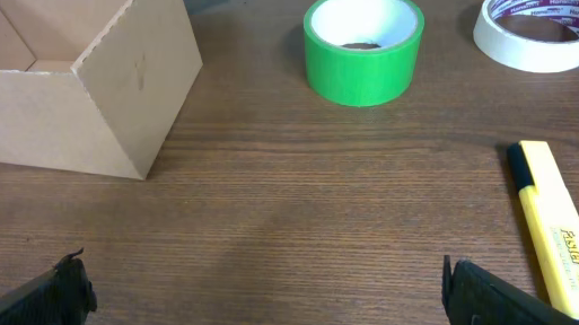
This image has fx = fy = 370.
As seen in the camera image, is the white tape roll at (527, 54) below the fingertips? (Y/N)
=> N
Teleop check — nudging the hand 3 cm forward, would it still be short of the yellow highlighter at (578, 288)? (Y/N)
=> Y
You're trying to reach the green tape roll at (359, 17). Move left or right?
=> right
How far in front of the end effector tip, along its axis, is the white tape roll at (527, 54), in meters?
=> about 0.217 m
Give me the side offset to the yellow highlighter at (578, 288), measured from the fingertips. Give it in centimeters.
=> 15.0 cm right
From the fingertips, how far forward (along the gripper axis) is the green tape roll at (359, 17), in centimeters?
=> about 26.4 cm
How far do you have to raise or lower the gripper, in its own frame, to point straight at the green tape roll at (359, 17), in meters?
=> 0.039 m up
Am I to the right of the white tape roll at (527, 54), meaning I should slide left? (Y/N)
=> N
